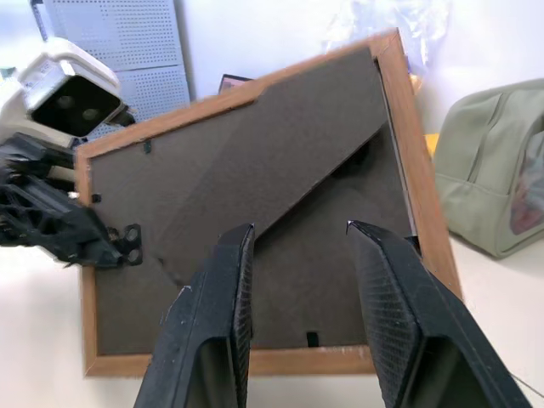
**Question:** how far away is the fold-out stand @ [263, 195] from the camera in this shot
A rough figure will do. Use a full sentence.
**Answer:** Relative to the camera, the fold-out stand @ [263, 195] sits at a depth of 137 mm.

**Question:** how far away is point [295, 273] from the camera in this shot
A rough figure will do. Use a full sentence.
**Answer:** Relative to the camera, point [295, 273] sits at a depth of 132 mm.

**Question:** how far away is point [81, 53] from the camera in this shot
A rough figure will do. Use a full sentence.
**Answer:** Relative to the camera, point [81, 53] sits at a depth of 185 mm.

**Question:** how far away is point [197, 167] from the camera in this shot
A rough figure will do. Use a full sentence.
**Answer:** Relative to the camera, point [197, 167] sits at a depth of 158 mm.

**Question:** how far away is point [120, 150] from the camera in this shot
A rough figure will do. Use a full sentence.
**Answer:** Relative to the camera, point [120, 150] sits at a depth of 179 mm.

